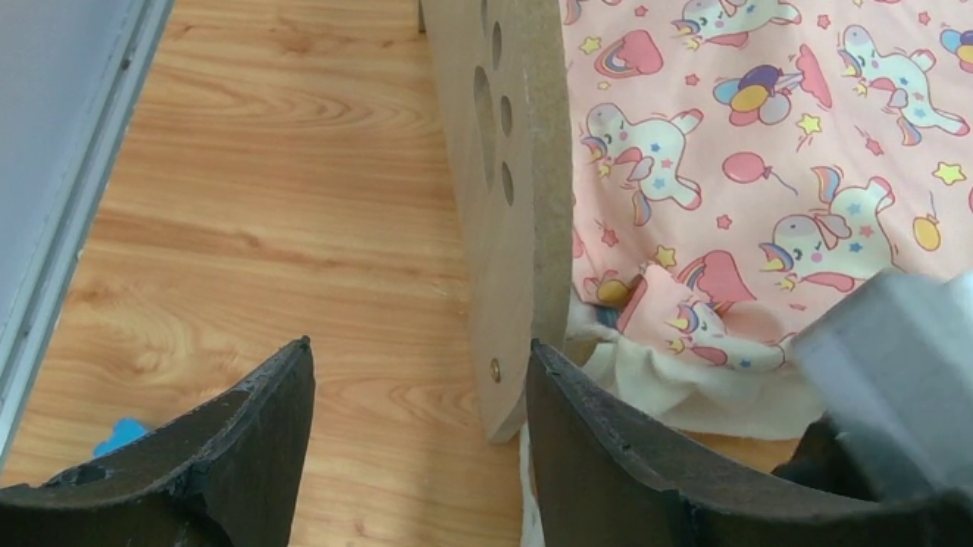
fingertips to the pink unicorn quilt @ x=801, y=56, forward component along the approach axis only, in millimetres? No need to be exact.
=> About 168 mm, forward only.
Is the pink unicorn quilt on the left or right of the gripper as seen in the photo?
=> For the pink unicorn quilt, it's right.
